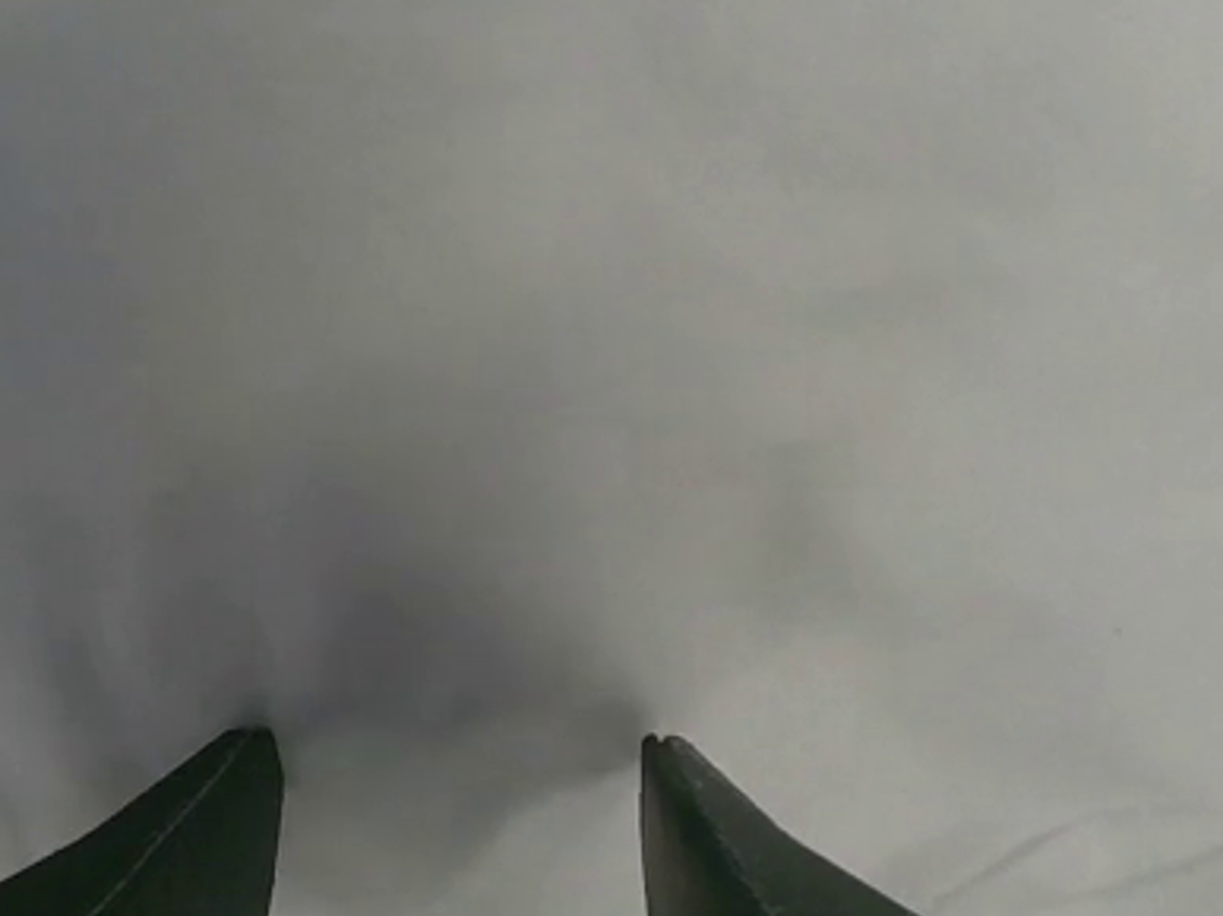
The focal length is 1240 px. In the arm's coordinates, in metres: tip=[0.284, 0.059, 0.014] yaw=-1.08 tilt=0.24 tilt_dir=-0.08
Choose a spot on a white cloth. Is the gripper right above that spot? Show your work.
White cloth: at (504, 162)
Spot straight below the gripper: (451, 728)
Offset right in the image ≈ 0.007 m
Offset up in the image ≈ 0.070 m
Image right, in the arm's axes = (cos(yaw), sin(yaw)) = (cos(-1.08), sin(-1.08)) = (0.471, -0.882)
Image up, in the arm's axes = (-sin(yaw), cos(yaw)) = (0.882, 0.471)
Move = offset right × image right + offset up × image up = 0.007 × (0.471, -0.882) + 0.070 × (0.882, 0.471) = (0.065, 0.027) m
New position = tip + move = (0.284, 0.059) + (0.065, 0.027) = (0.349, 0.086) m
Length of the move = √(0.065² + 0.027²) = 0.070 m
Lined up (within 0.02 m)? 0.070 ≥ 0.02, so no
